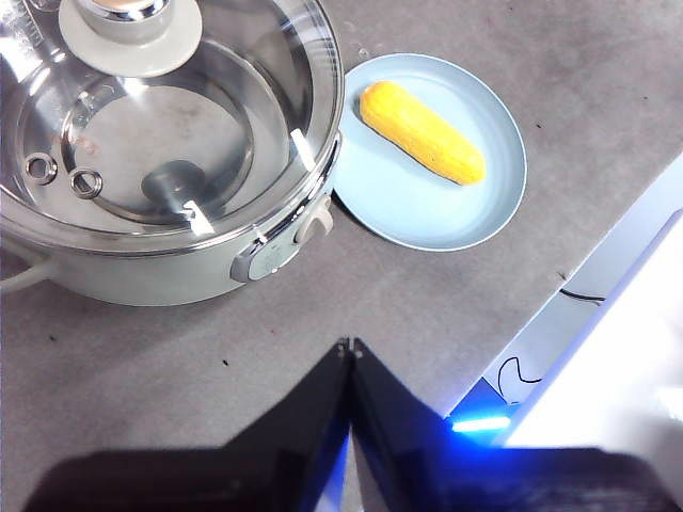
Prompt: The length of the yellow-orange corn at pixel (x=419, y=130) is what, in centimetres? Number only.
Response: 13.4

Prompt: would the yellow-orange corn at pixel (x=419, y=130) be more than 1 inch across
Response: Yes

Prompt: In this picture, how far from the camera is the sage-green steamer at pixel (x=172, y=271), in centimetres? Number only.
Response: 27.5

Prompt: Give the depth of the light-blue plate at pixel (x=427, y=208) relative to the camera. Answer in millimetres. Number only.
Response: 442

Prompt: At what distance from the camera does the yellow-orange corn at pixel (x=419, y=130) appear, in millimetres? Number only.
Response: 431

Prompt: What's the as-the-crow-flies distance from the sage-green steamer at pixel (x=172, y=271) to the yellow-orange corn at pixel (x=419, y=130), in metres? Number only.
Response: 0.256

